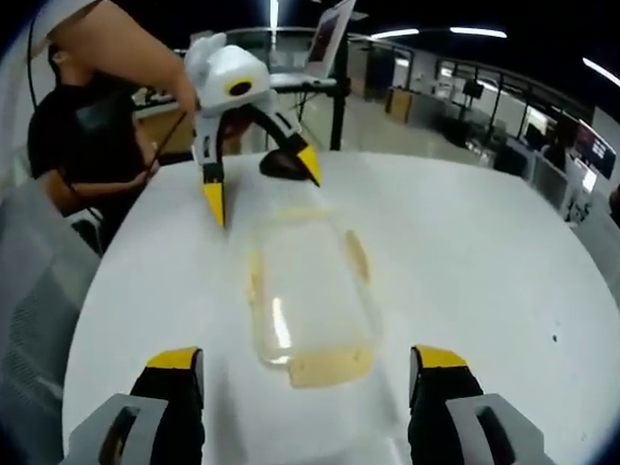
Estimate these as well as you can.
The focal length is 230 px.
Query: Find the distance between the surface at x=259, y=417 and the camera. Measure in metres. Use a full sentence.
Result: The range from the camera to the surface at x=259, y=417 is 0.122 metres.
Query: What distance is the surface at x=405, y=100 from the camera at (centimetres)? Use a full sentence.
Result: In this image, the depth of the surface at x=405, y=100 is roughly 377.6 centimetres.
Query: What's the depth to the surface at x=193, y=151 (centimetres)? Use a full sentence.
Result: From the lens, the surface at x=193, y=151 is about 22.0 centimetres away.
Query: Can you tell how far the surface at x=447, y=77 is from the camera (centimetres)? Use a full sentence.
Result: The estimated depth of the surface at x=447, y=77 from the camera is 343.5 centimetres.
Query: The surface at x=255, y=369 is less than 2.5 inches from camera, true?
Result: nope
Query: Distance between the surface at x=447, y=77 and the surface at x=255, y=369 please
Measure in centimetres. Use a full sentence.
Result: The distance of the surface at x=447, y=77 from the surface at x=255, y=369 is about 566.4 centimetres.
